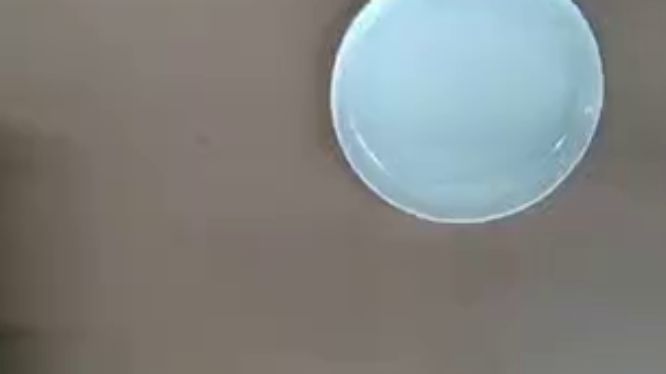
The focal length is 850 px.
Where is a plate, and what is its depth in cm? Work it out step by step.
Pixel: (469, 66)
Edges: (331, 90), (603, 90)
Apparent size = 603 - 331 = 272 px
Physical size: about 18.7 cm
Depth = focal length * physical size / apparent size = 850 * 18.7 / 272 = 58.4 cm
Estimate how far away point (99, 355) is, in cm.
67.0
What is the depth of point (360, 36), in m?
0.578
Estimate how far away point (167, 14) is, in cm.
58.8
